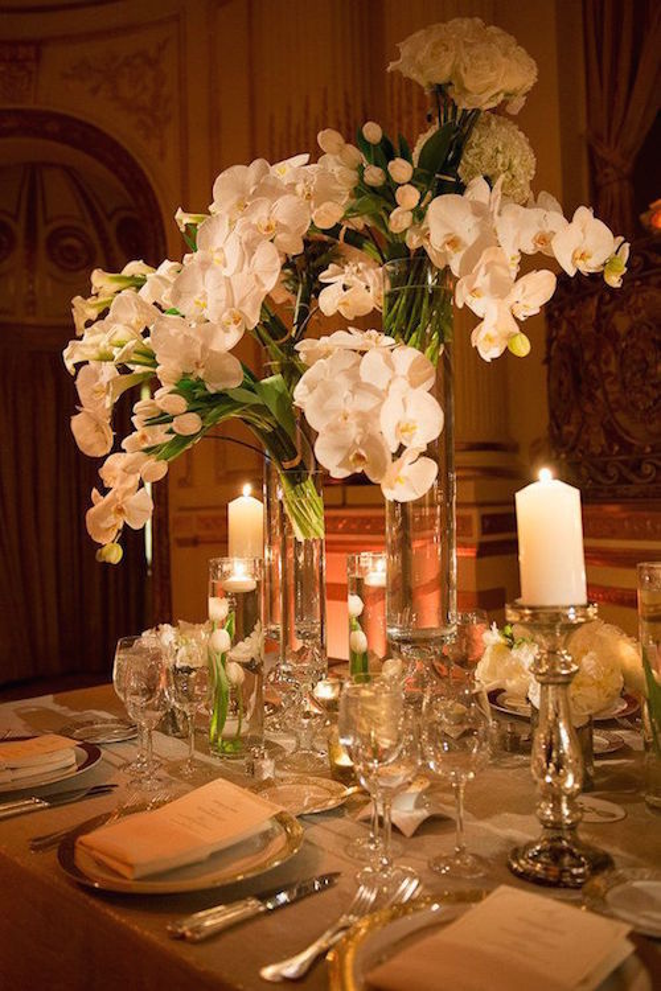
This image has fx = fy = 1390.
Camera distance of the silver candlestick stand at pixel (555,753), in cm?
Around 141.5 cm.
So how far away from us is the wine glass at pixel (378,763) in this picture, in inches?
The wine glass at pixel (378,763) sits about 55.6 in away.
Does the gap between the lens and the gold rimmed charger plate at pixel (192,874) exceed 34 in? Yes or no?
yes
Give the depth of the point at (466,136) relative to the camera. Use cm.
Close to 174.8 cm.
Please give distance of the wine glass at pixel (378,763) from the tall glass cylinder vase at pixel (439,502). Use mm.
Somewhere around 429 mm.
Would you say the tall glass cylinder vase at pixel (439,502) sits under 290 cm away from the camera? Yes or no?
yes
